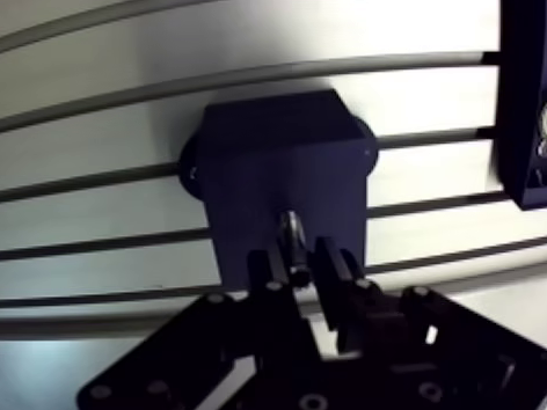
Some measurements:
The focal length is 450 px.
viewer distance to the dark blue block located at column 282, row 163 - 190 mm
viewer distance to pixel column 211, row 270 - 308 mm
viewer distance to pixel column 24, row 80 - 225 mm
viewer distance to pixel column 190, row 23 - 220 mm
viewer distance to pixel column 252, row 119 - 217 mm
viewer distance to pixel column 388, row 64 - 246 mm
